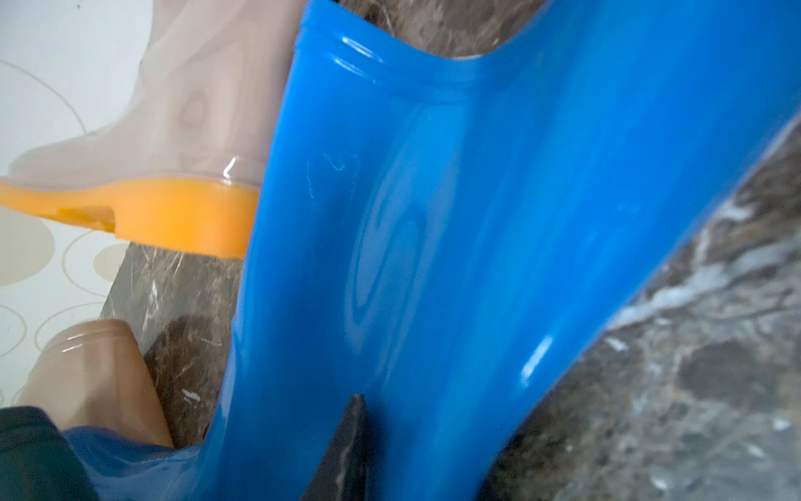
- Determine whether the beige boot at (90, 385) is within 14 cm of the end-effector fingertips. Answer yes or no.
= No.
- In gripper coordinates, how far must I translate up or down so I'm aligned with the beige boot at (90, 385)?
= 8.4 cm down.
